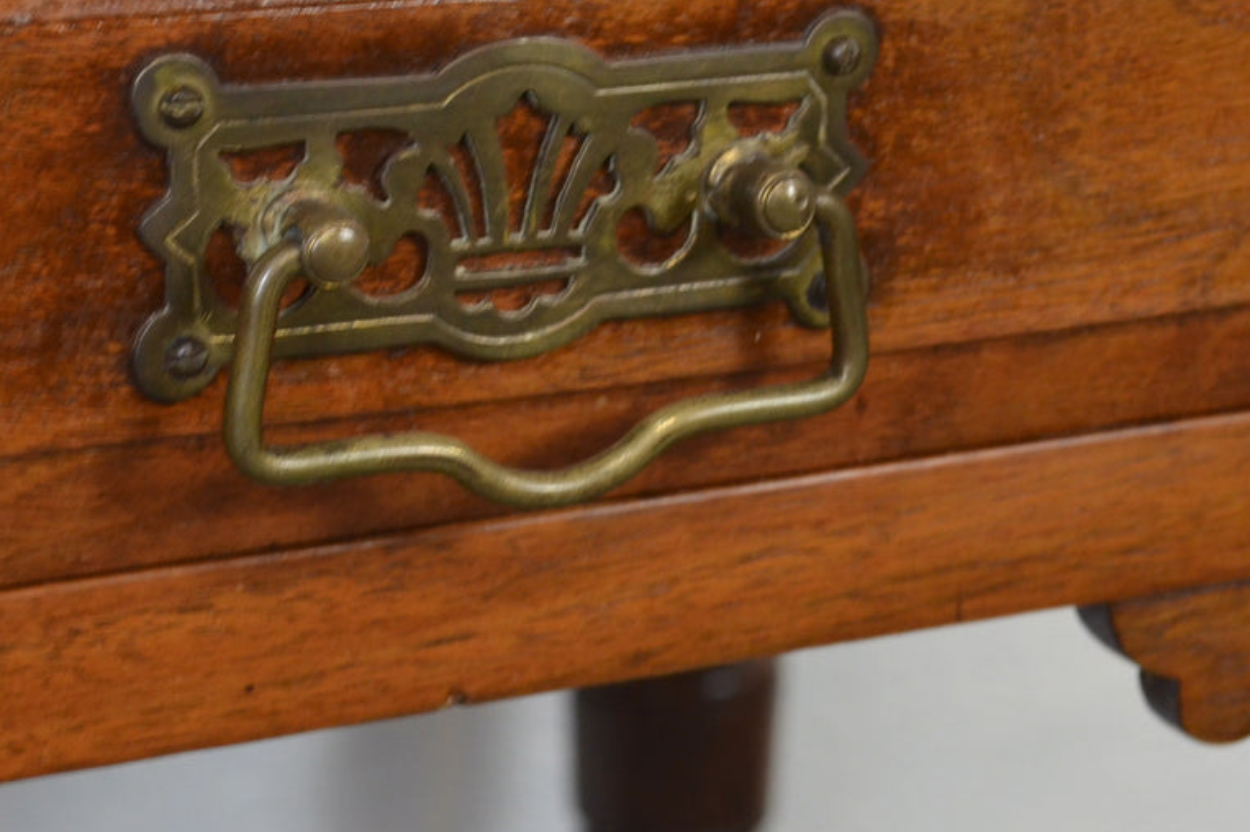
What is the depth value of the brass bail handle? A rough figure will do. 445mm.
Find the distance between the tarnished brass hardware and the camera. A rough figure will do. 457mm.
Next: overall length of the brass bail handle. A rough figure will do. 83mm.
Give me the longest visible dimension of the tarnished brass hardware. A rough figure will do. 92mm.
